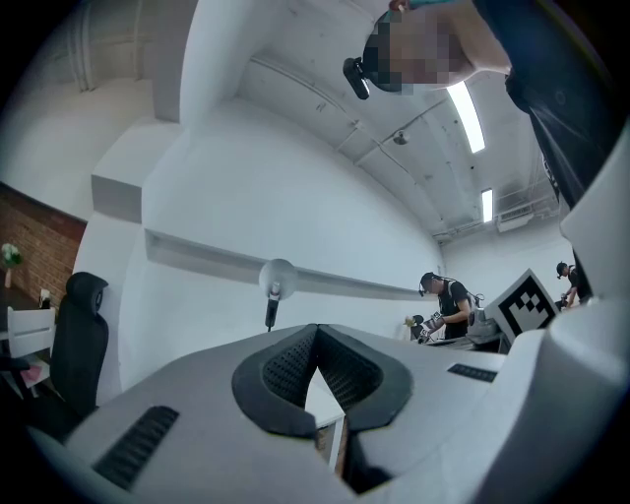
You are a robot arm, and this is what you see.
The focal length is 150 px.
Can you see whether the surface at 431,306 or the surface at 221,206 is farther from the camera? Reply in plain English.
Measured from the camera, the farther of the surface at 431,306 and the surface at 221,206 is the surface at 431,306.

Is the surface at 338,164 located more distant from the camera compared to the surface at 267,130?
Yep.

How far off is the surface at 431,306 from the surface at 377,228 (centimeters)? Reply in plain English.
From the surface at 377,228 to the surface at 431,306 it is 254 cm.

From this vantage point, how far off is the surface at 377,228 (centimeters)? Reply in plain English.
The range from the camera to the surface at 377,228 is 173 cm.

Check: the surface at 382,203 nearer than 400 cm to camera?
Yep.

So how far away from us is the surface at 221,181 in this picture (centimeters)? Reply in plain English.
Relative to the camera, the surface at 221,181 sits at a depth of 83 cm.

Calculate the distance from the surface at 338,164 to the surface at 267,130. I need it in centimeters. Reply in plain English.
The segment joining the surface at 338,164 and the surface at 267,130 has a length of 87 cm.

